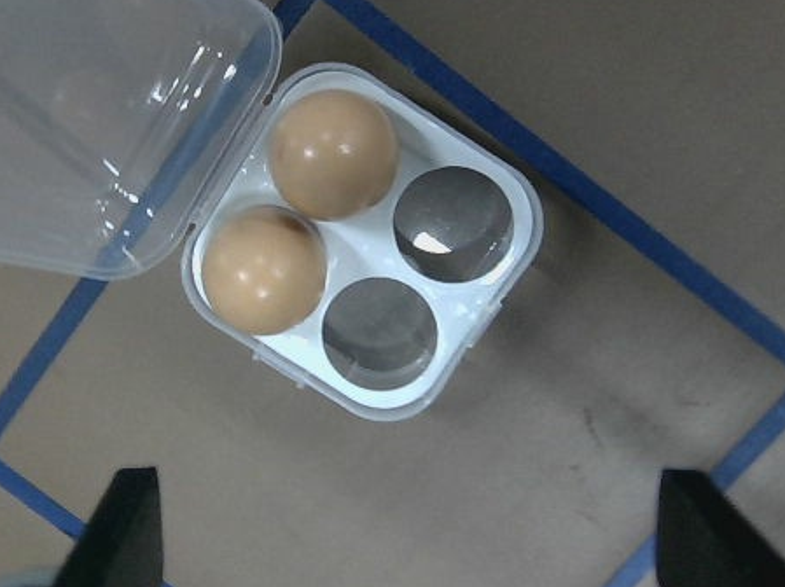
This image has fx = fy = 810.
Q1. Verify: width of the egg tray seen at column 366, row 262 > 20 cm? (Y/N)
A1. N

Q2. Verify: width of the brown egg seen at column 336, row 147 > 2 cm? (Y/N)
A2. Y

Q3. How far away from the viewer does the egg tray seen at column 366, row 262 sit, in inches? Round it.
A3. Approximately 11 in

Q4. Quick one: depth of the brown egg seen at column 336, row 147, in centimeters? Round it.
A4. Approximately 24 cm

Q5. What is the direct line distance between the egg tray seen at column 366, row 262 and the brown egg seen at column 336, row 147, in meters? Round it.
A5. Approximately 0.05 m

